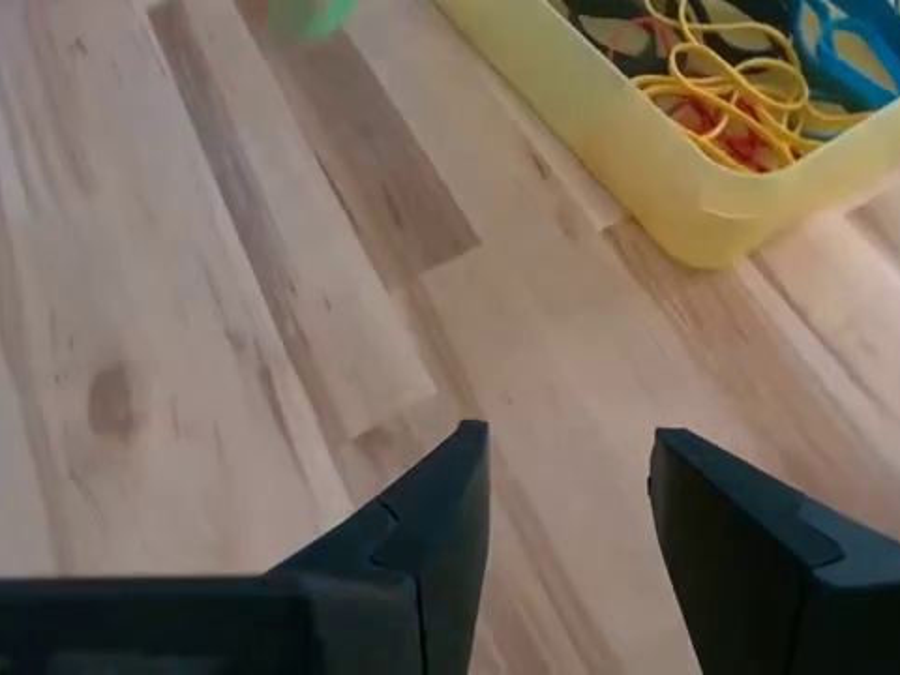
The planar move that aligns the end effector with the shallow translucent yellow plastic bin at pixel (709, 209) is 2.0 inches to the right and 1.1 inches up.
The camera sees the shallow translucent yellow plastic bin at a depth of 7.7 inches.
